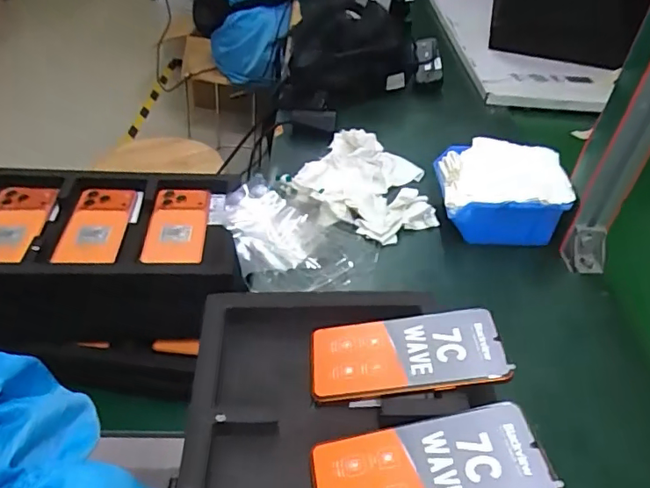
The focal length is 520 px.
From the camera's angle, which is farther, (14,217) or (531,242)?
(14,217)

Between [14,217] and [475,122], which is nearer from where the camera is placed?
[14,217]

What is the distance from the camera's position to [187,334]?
67.2 cm

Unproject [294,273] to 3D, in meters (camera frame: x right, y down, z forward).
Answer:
(-0.033, 0.032, 0.561)

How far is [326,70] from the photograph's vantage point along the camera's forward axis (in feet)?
2.713

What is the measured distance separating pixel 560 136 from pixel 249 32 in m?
0.792

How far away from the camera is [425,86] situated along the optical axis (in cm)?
87.6

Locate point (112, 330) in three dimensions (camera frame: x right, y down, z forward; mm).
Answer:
(-271, 110, 663)

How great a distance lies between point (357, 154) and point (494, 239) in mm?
215

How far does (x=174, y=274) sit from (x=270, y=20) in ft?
2.902

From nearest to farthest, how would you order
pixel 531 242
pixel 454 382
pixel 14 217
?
pixel 454 382 < pixel 531 242 < pixel 14 217

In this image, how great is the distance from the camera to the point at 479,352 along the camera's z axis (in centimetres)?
43.6

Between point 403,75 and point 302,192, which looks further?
point 403,75

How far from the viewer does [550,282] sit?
575mm

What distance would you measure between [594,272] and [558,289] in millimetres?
53

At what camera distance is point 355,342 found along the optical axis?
462 millimetres

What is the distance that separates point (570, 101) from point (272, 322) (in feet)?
2.202

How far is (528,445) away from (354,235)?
0.991ft

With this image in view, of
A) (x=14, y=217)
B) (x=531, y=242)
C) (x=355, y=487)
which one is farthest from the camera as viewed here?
(x=14, y=217)

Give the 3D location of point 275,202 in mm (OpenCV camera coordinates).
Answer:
(-59, -50, 620)

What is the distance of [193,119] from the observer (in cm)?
186.6

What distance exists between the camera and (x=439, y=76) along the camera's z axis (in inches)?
34.80

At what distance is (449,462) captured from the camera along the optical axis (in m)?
0.371
